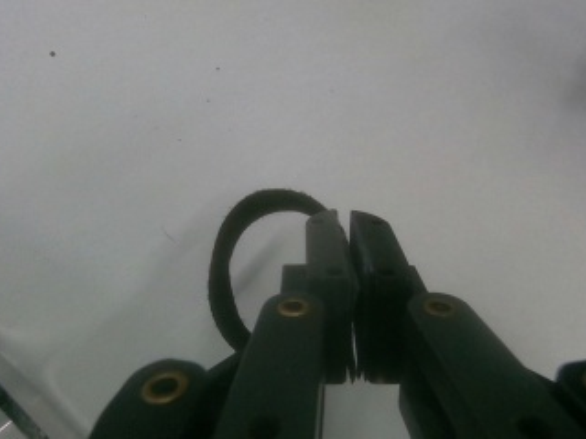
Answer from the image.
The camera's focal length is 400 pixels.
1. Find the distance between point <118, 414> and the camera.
5.3 centimetres
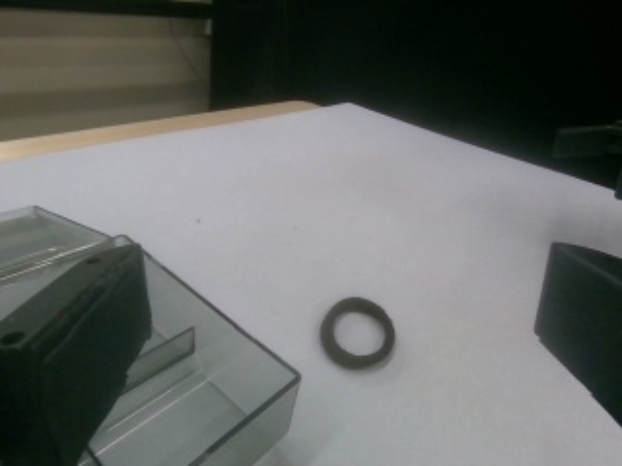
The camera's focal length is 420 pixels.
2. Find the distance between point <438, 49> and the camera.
87.9 centimetres
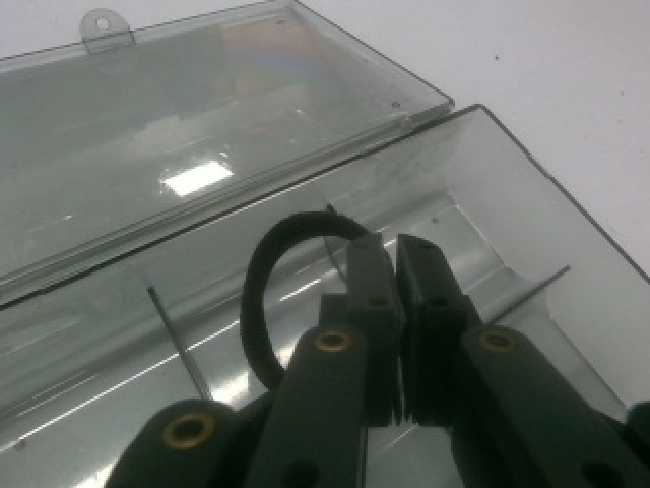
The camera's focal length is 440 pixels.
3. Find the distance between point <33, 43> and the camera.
19.3 centimetres
